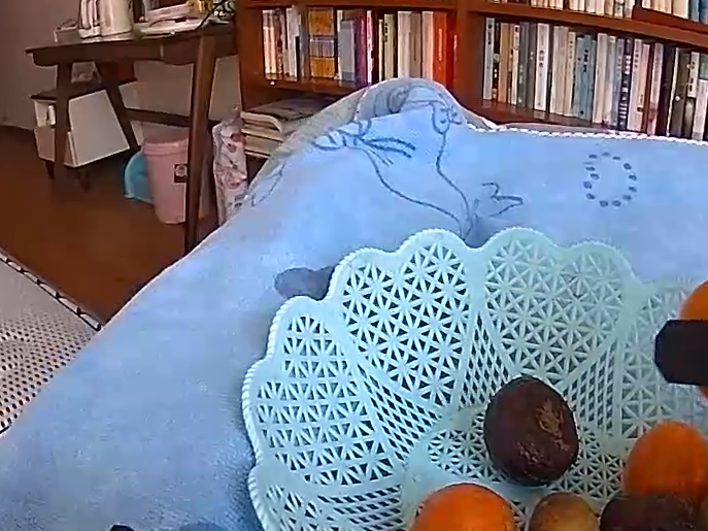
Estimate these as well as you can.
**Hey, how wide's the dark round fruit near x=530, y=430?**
3.8 cm

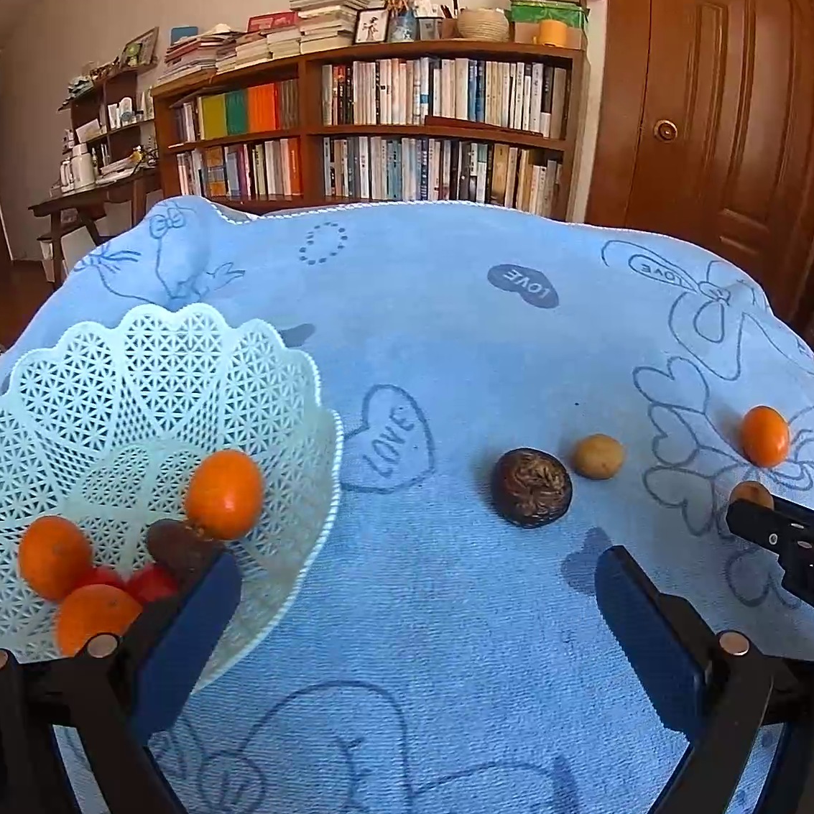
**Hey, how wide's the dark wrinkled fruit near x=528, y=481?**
3.9 cm

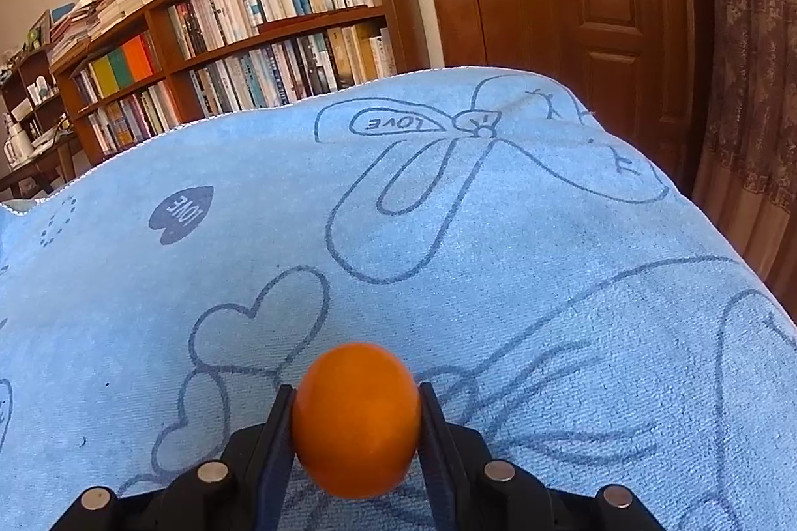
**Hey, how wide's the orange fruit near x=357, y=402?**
3.3 cm

